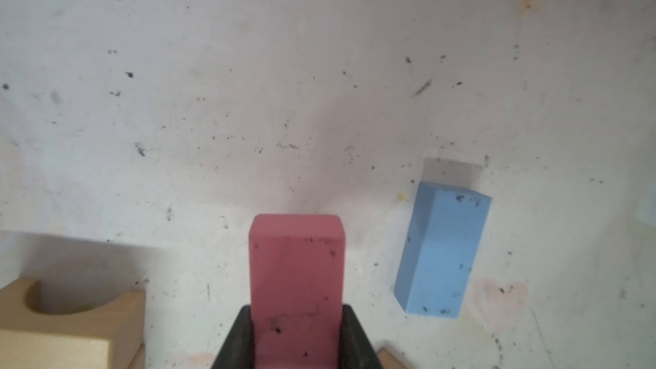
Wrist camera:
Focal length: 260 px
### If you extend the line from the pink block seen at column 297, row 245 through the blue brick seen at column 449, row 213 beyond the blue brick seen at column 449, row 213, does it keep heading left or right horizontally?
Right

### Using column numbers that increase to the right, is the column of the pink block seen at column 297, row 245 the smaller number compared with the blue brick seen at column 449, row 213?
Yes

